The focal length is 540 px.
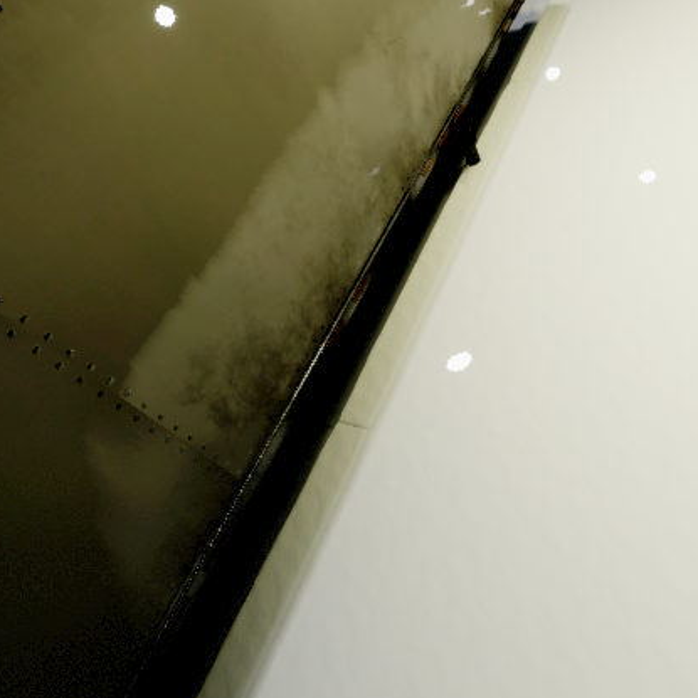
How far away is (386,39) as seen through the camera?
12.7 feet

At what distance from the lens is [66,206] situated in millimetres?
2333

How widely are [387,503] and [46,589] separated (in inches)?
86.8

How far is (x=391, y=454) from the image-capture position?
4.31m

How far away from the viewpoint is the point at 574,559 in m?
3.36

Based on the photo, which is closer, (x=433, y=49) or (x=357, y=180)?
(x=357, y=180)

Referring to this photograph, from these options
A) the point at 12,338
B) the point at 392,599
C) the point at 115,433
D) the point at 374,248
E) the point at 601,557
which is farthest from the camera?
the point at 374,248

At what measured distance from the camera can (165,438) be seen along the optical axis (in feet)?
9.69

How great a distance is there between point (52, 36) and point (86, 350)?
1316mm

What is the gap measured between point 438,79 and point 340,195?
177 centimetres

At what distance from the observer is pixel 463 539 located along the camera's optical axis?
3723 mm

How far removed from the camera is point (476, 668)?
3285 mm

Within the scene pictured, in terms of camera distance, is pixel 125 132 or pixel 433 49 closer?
pixel 125 132

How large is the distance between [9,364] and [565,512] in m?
3.18

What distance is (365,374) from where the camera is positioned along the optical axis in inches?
190

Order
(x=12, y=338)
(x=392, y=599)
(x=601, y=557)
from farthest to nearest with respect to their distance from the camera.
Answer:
1. (x=392, y=599)
2. (x=601, y=557)
3. (x=12, y=338)

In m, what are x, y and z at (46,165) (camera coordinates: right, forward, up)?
(-1.22, 2.24, 0.76)

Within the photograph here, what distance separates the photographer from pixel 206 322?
302 cm

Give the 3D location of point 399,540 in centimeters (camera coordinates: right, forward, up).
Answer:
(37, 391, -132)

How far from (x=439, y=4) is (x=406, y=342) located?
9.84ft

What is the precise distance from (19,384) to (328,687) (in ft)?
8.59

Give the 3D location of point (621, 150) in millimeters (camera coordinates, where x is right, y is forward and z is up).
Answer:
(2767, 5049, 2012)
